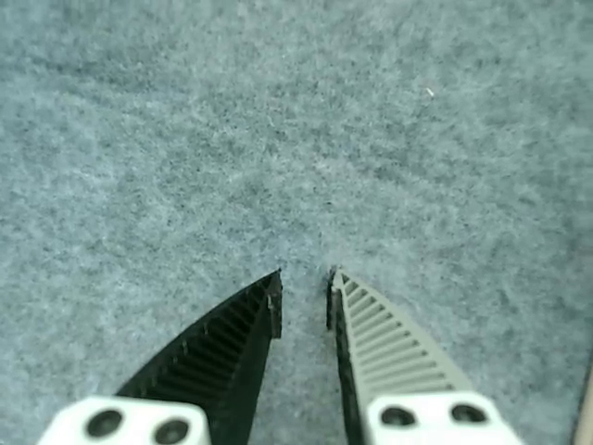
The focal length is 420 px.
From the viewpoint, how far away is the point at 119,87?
0.123 meters

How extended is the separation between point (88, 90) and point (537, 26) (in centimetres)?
13.0

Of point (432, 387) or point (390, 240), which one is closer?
point (432, 387)

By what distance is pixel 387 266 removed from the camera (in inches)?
4.95

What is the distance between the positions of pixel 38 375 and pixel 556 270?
0.532ft

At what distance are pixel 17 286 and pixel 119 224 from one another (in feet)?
0.126

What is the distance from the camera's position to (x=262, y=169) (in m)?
0.124

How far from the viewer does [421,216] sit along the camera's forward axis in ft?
0.407

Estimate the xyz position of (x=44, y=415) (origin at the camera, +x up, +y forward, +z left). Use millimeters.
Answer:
(-62, 133, 80)

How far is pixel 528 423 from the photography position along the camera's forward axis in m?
0.129

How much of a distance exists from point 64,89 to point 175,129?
35 mm

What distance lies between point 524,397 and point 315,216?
3.34 inches

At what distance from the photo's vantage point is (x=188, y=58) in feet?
0.398

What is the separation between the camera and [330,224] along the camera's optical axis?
0.125 metres

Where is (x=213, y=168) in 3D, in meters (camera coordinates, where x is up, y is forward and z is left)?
(0.016, 0.124, 0.024)

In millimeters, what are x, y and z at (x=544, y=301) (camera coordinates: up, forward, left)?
(-24, 125, -74)

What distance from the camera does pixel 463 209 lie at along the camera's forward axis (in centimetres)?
12.4

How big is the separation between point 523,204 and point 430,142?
0.108 ft

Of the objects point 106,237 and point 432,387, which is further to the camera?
point 106,237

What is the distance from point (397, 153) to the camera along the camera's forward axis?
4.82 inches

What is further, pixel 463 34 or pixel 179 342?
pixel 463 34
